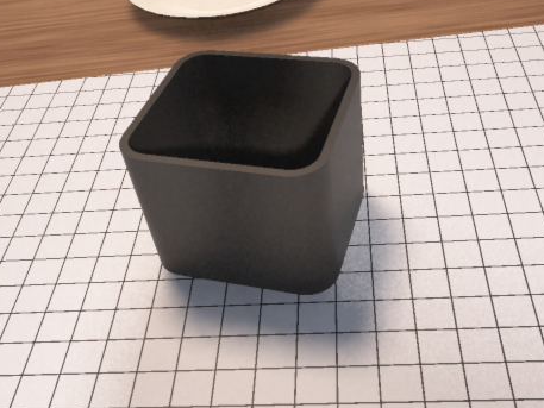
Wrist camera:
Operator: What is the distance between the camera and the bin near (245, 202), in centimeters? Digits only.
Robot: 29.9
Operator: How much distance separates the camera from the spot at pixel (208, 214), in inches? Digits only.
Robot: 12.3
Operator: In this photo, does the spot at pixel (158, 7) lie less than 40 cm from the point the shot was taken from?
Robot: nope
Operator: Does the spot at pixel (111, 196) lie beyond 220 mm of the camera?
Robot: yep
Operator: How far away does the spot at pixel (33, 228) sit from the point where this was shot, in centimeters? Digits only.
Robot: 39.7
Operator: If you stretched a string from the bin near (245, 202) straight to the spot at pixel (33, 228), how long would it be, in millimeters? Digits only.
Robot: 164
